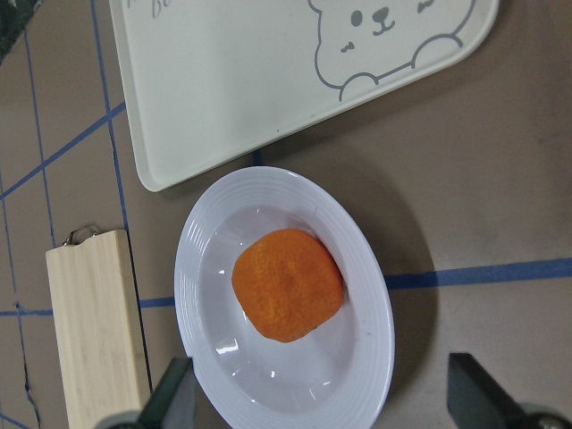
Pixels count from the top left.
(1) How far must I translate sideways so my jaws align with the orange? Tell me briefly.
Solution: Maybe 1.2 cm left.
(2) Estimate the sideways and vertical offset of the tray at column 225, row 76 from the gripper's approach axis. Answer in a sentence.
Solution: Go 6.9 cm left and 15.7 cm up.
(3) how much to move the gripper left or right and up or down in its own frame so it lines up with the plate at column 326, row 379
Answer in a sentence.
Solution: Shift 1.6 cm right and 7.8 cm down.
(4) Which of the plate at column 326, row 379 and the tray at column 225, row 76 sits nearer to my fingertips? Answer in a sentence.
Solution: The plate is the closer one.
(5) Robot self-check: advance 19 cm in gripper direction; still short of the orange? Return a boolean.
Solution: False
